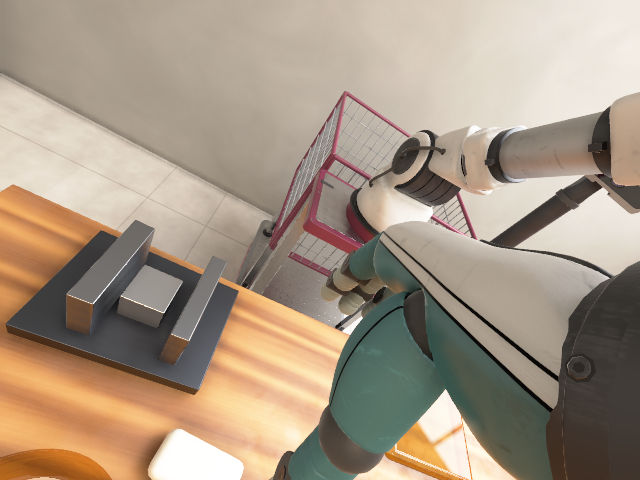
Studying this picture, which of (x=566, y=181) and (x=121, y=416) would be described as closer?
(x=121, y=416)

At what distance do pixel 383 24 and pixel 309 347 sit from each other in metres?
1.24

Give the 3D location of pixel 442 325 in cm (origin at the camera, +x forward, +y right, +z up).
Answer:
(7.1, 2.8, -1.9)

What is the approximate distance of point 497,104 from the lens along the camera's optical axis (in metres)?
1.34

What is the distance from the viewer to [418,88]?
1.34 m

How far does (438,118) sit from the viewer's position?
4.617 feet

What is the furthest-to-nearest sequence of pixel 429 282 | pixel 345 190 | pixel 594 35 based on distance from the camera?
pixel 594 35 > pixel 345 190 > pixel 429 282

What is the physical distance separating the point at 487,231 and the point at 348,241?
57.21 inches

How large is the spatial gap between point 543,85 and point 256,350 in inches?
59.39

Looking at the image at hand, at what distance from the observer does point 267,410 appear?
0.49 m

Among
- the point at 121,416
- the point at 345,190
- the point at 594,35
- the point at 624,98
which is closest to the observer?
the point at 624,98

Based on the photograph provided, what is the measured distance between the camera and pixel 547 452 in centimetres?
4.9

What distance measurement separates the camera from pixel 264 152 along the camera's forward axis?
1.62 metres

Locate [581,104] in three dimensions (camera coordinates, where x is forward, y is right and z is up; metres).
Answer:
(1.301, 1.097, 0.569)

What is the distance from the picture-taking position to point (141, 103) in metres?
1.53

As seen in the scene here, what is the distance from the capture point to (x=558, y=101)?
4.279 feet

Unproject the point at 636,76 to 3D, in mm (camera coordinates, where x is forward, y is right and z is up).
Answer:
(1215, 1240, 640)

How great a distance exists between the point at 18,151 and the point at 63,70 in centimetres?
46.1

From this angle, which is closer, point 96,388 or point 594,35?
point 96,388

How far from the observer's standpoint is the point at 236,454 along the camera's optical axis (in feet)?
1.42

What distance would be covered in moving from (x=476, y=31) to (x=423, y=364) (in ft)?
4.89

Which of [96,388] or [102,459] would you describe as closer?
[102,459]

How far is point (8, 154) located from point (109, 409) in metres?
1.47
